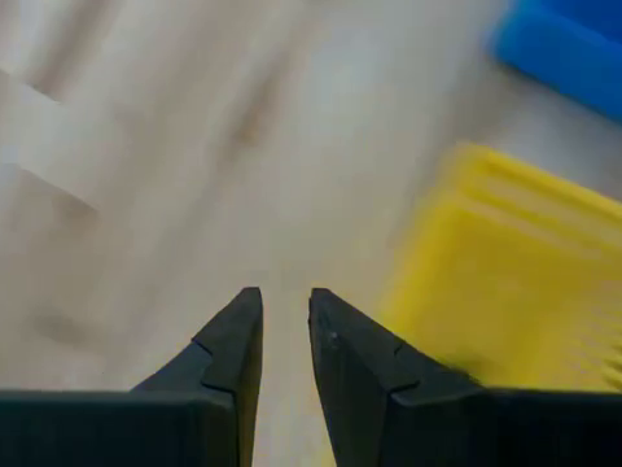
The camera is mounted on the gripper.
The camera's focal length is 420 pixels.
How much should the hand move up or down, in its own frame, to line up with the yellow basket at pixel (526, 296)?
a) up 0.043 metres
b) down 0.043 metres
b
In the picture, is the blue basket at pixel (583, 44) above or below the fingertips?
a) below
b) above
b
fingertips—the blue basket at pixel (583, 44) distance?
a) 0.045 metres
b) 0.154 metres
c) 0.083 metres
b
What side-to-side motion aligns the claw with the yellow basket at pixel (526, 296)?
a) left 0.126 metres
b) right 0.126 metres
b
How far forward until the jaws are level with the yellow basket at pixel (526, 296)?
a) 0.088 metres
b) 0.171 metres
a
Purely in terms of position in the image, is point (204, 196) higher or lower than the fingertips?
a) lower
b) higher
b
